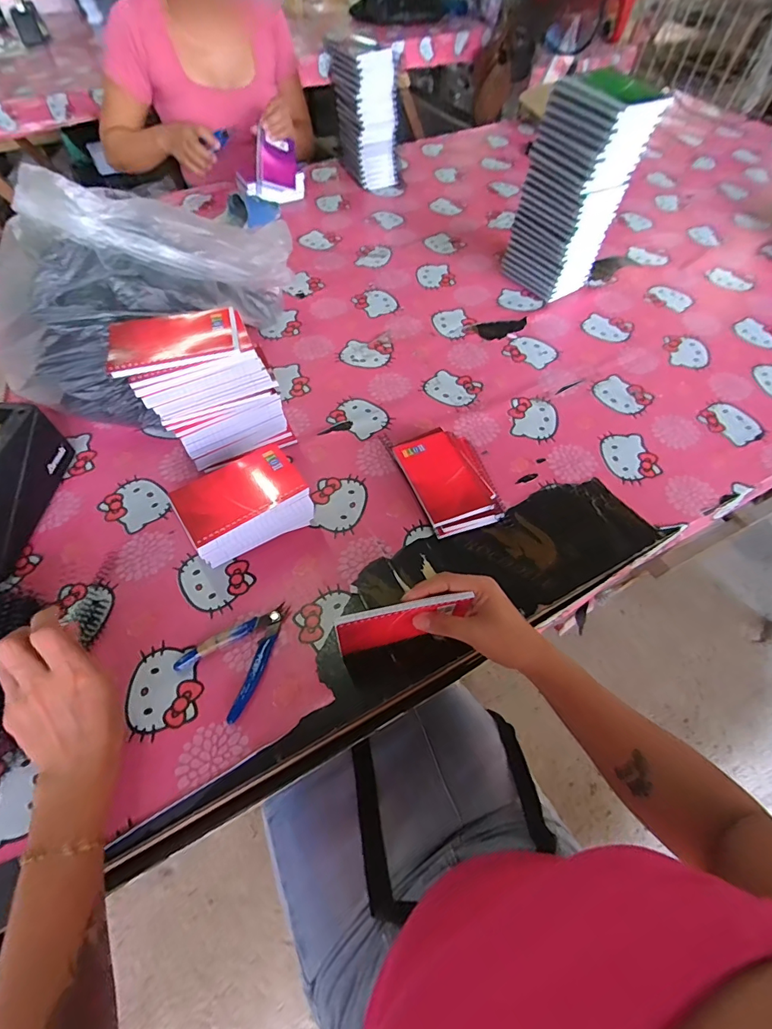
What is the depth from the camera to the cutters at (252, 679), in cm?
46.9
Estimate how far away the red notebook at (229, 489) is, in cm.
49.2
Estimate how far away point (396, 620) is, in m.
0.435
